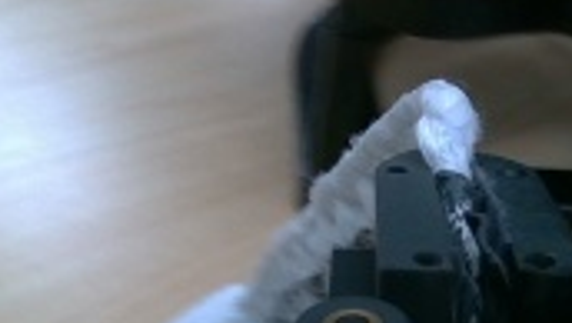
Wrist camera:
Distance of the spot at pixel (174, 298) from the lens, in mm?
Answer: 241 mm
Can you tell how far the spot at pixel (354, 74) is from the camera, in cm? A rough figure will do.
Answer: 27 cm
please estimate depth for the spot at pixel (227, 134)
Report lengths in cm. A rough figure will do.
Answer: 32 cm
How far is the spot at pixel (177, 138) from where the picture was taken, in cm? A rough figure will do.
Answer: 31 cm
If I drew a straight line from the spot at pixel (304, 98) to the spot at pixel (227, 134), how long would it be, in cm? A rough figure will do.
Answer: 4 cm
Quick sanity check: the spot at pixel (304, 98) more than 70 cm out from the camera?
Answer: nope
